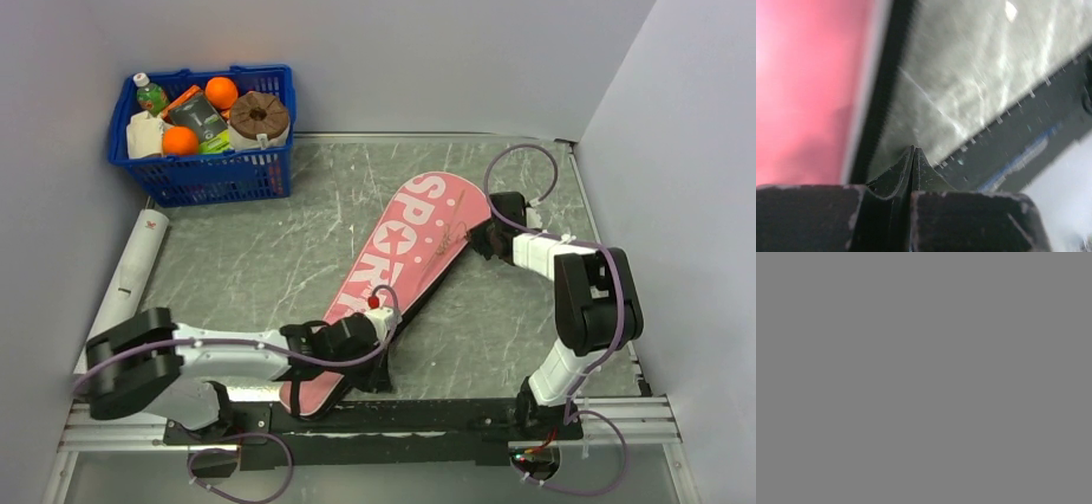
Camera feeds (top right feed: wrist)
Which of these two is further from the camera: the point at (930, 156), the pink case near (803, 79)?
The point at (930, 156) sits farther back.
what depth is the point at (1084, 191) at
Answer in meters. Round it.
Looks like 0.35 meters.
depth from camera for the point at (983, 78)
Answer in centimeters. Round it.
About 16 centimeters.
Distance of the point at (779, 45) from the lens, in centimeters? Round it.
It's about 10 centimeters away.
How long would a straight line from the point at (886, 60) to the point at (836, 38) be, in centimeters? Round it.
3 centimeters or so.
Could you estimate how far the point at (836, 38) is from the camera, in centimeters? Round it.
Looks like 10 centimeters.
